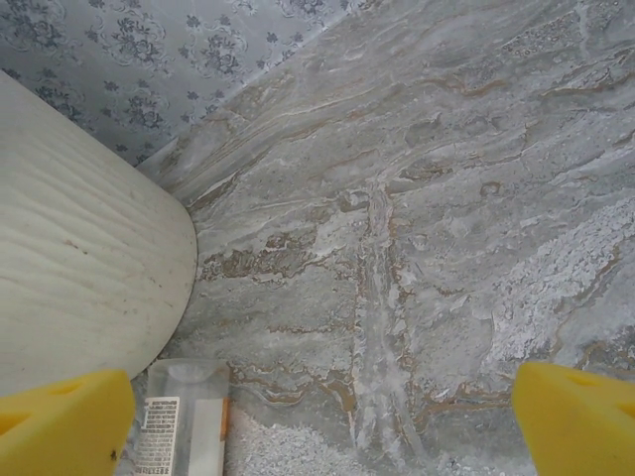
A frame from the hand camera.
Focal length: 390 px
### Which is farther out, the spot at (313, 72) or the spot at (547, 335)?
the spot at (313, 72)

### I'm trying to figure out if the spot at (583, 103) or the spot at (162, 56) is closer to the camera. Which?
the spot at (583, 103)

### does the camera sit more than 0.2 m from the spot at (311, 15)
yep

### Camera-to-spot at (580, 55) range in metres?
0.286 m

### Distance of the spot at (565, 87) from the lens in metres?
0.281 m

